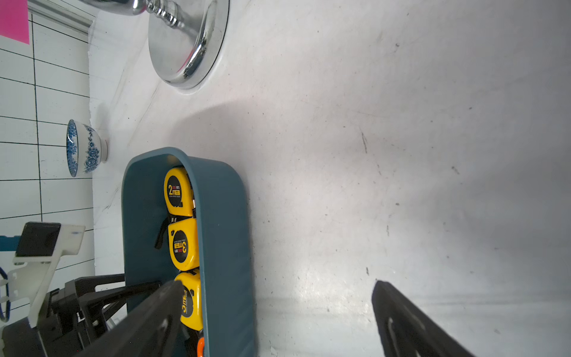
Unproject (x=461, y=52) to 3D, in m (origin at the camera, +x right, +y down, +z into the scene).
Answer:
(0.103, -0.066, 0.112)

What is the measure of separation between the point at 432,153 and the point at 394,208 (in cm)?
3.8

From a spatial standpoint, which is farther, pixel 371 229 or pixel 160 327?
pixel 371 229

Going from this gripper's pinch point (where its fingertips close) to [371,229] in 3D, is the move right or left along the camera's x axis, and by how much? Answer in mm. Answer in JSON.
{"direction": "right", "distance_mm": 65}

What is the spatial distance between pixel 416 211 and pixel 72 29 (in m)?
0.88

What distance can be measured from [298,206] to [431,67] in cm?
12.6

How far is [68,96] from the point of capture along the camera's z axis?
0.55 metres

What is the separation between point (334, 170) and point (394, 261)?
2.76 inches

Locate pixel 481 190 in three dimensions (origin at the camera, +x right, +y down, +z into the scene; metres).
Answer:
(0.110, 0.006, 0.108)

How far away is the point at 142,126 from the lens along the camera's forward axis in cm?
35.7

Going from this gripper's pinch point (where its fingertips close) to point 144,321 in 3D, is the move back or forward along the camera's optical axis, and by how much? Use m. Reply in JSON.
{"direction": "back", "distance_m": 0.026}

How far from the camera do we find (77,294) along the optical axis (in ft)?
0.66

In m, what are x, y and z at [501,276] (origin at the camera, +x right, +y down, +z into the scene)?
(0.117, 0.048, 0.104)

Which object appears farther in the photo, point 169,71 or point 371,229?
point 169,71

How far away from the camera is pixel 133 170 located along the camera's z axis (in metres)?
0.23

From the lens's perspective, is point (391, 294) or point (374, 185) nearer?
point (391, 294)

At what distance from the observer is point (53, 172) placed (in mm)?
527

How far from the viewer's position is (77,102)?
56.5 cm

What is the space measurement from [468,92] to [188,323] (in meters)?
0.31

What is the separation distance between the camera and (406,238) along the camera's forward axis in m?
0.13

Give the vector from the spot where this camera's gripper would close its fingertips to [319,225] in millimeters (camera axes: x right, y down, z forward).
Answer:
(33, -15, 68)

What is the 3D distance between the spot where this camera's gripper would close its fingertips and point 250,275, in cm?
11.5

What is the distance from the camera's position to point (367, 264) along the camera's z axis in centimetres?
14.3

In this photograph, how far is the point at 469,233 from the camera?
0.364ft

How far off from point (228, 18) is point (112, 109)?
1.290 ft

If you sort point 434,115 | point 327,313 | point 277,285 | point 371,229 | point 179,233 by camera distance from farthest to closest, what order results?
1. point 179,233
2. point 277,285
3. point 327,313
4. point 371,229
5. point 434,115

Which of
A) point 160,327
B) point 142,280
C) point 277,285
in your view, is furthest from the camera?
point 142,280
